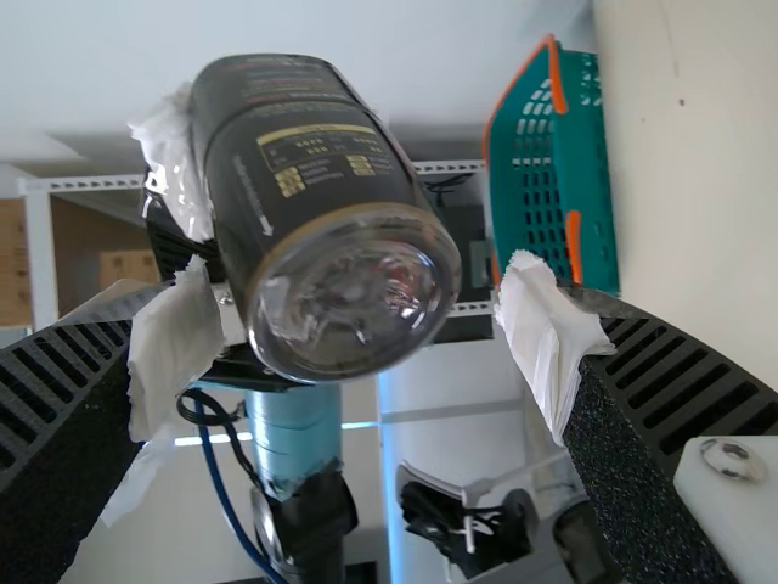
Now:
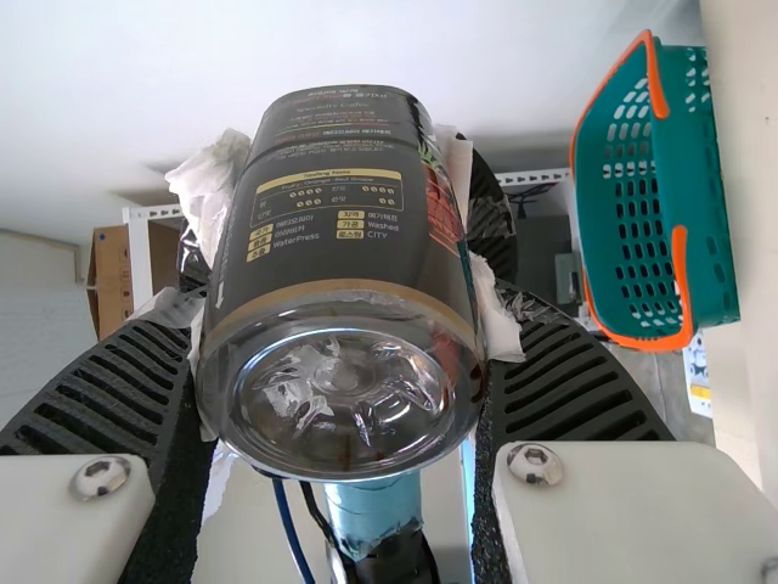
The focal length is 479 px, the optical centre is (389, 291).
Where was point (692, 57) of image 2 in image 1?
[588, 63]
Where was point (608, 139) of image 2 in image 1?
[518, 133]
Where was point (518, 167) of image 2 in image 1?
[437, 156]
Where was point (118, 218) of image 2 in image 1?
[13, 190]
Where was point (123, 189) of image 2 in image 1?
[18, 159]
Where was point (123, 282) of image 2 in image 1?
[17, 261]
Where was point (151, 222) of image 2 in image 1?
[52, 194]
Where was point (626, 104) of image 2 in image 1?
[533, 101]
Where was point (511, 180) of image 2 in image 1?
[431, 169]
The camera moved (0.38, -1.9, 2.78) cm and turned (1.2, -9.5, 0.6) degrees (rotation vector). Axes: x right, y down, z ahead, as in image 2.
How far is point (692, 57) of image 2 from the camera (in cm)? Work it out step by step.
Same point in image 1: (588, 63)
Lens distortion: small
With the camera's turn undone = (588, 63) rotated by (-1.2, 9.5, -0.6) degrees = (684, 53)
Disparity in x = 684 − 692 = -8 px, too small to triangulate
Depth ≈ 54.1 cm
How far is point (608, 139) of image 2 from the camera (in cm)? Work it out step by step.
Same point in image 1: (518, 133)
Lens distortion: small
With the camera's turn undone = (518, 133) rotated by (-1.2, 9.5, -0.6) degrees = (605, 133)
Disparity in y = 133 − 139 = -6 px, too small to triangulate
Depth ≈ 78.4 cm
